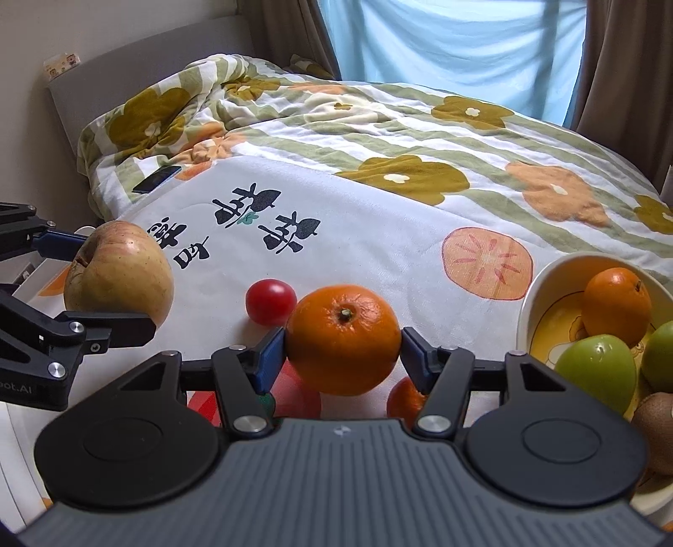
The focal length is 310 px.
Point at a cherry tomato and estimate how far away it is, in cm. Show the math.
Pixel: (271, 301)
Endpoints: (257, 324), (281, 281)
Span in the image = sqrt((281 - 257)^2 + (324 - 281)^2) = 49 px
Actual span ≈ 3.3 cm
Distance from the camera = focal length * actual span / span in the image = 310 * 3.3 / 49 = 20.9 cm
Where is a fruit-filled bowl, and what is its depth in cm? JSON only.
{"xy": [534, 290], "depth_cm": 17.0}
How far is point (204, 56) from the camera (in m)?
1.140
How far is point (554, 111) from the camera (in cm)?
107.2
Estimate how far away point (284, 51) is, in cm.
146.5
